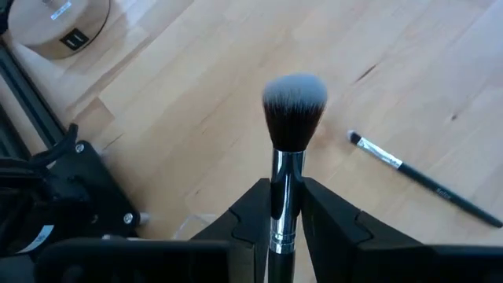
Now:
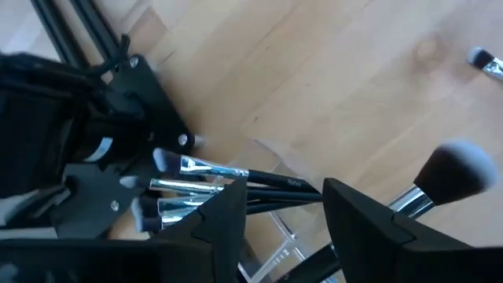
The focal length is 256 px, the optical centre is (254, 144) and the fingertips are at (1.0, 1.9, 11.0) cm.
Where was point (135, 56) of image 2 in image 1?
[81, 142]
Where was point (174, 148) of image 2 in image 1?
[120, 229]
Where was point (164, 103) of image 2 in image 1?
[109, 184]
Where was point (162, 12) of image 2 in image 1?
[109, 102]
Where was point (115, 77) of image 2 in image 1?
[59, 162]
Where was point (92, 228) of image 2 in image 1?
out of view
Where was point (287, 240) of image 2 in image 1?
out of view
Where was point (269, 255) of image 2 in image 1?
out of view
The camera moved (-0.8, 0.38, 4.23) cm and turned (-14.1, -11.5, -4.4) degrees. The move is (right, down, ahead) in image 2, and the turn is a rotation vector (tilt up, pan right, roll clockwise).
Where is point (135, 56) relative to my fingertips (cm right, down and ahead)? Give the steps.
Same point in image 1: (81, 142)
Lens distortion: small, but the point shifts too little to triangulate reliably
Depth by eye ≈ 26.2 cm
Right of the camera ≈ -12.3 cm
Down from the camera ≈ -9.1 cm
Offset = (right, down, depth) - fingertips = (-12.3, -9.1, 26.2) - (1.0, 1.9, 11.0) = (-13.3, -11.0, 15.2) cm
Between the fingers? no
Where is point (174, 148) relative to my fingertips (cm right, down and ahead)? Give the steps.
Same point in image 1: (120, 229)
Lens distortion: small
With the camera's turn undone = (120, 229) rotated by (14.1, 11.5, 4.4) degrees = (181, 152)
Shift in x = 181 - 174 = 7 px, too small to triangulate
Depth by eye ≈ 23.4 cm
Right of the camera = (x - centre x) * depth / focal length = (174 - 254) * 23.4 / 256 = -7.3 cm
Down from the camera = (y - centre y) * depth / focal length = (148 - 144) * 23.4 / 256 = 0.4 cm
Offset = (right, down, depth) - fingertips = (-7.3, 0.4, 23.4) - (1.0, 1.9, 11.0) = (-8.3, -1.5, 12.4) cm
Between the fingers? no
